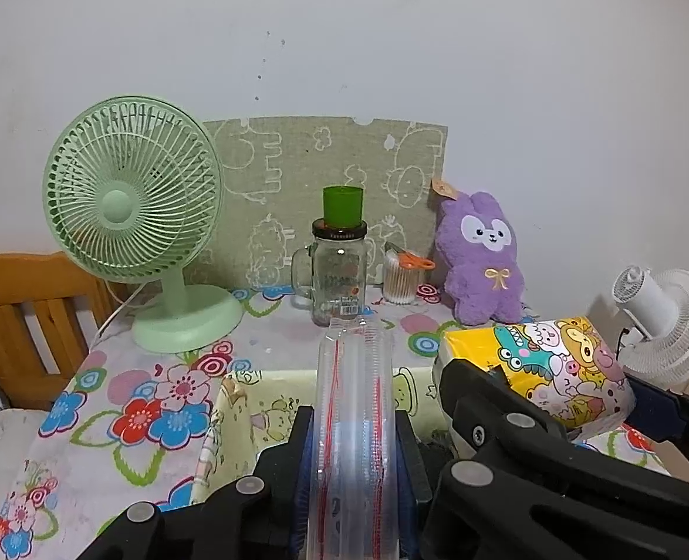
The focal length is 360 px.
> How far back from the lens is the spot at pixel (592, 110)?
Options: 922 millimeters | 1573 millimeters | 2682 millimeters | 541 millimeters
541 millimeters
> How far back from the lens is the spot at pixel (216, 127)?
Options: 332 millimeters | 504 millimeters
504 millimeters
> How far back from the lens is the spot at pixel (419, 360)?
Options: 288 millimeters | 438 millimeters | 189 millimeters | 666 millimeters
438 millimeters
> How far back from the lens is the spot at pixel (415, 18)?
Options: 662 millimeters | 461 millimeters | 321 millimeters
461 millimeters
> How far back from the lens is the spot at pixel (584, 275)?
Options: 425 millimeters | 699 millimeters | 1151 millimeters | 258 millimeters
699 millimeters
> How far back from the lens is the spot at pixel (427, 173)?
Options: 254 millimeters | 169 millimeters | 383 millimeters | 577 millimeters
577 millimeters
